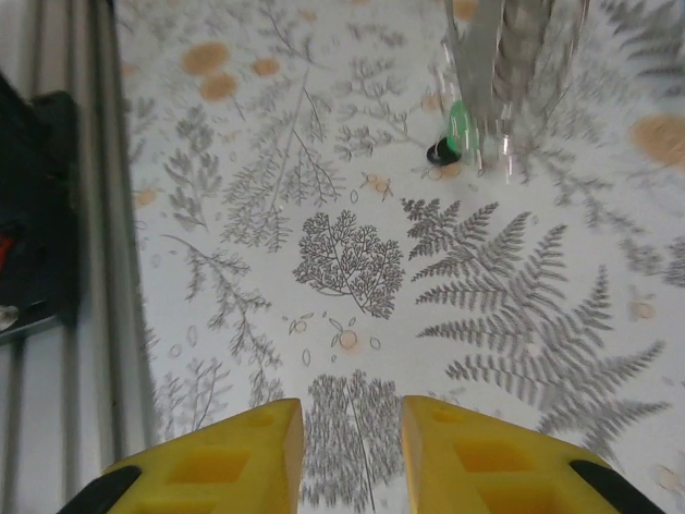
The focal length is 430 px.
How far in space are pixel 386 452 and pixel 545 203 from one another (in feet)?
0.52

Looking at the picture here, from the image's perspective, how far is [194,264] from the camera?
0.25 meters

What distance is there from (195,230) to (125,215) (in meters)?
0.05

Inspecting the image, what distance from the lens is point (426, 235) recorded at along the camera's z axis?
237 millimetres

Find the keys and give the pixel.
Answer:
(503, 62)

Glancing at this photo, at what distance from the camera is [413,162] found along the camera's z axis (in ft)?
0.86

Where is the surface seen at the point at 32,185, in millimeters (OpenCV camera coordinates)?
(-182, -42, 249)

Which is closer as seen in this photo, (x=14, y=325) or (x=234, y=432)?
(x=234, y=432)

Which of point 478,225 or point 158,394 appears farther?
point 478,225

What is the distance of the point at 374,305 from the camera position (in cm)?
22.1

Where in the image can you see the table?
(355,257)

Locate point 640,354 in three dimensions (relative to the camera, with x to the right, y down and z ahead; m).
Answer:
(0.138, 0.045, 0.193)

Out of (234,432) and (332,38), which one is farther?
(332,38)

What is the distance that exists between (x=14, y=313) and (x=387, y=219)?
213 mm

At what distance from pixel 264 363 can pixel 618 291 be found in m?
0.18

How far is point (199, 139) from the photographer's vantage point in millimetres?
296

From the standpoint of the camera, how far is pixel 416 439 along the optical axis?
0.253 feet

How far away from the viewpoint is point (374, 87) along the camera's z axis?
0.30m

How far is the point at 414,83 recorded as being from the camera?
296mm
